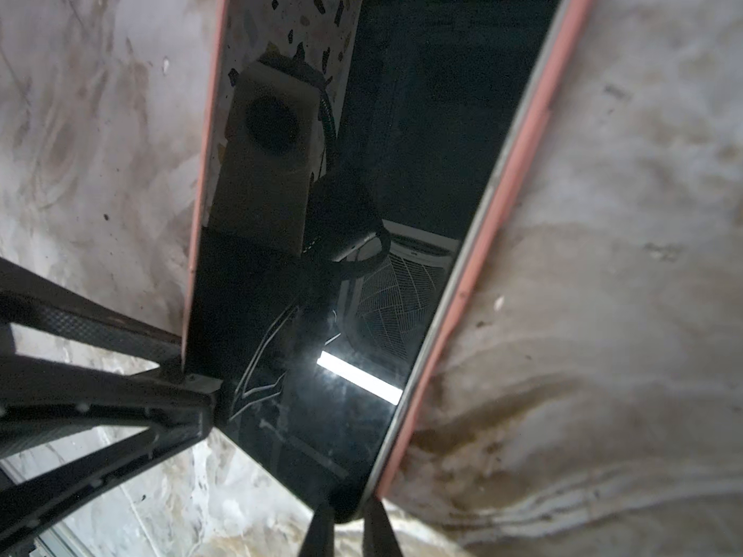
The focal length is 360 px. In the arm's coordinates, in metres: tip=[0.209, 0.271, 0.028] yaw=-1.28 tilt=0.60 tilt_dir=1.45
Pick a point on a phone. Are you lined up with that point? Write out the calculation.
Phone: at (322, 316)
Going straight down, the gripper lands at: (357, 506)
Offset right in the image ≈ -0.012 m
Offset up in the image ≈ 0.048 m
Image right, in the arm's axes = (cos(yaw), sin(yaw)) = (cos(-1.28), sin(-1.28)) = (0.287, -0.958)
Image up, in the arm's axes = (-sin(yaw), cos(yaw)) = (0.958, 0.287)
Move = offset right × image right + offset up × image up = -0.012 × (0.287, -0.958) + 0.048 × (0.958, 0.287) = (0.043, 0.025) m
New position = tip + move = (0.209, 0.271) + (0.043, 0.025) = (0.252, 0.296) m
Distance to move = √(0.043² + 0.025²) = 0.050 m
Lined up (within 0.02 m)? 0.050 ≥ 0.02, so no
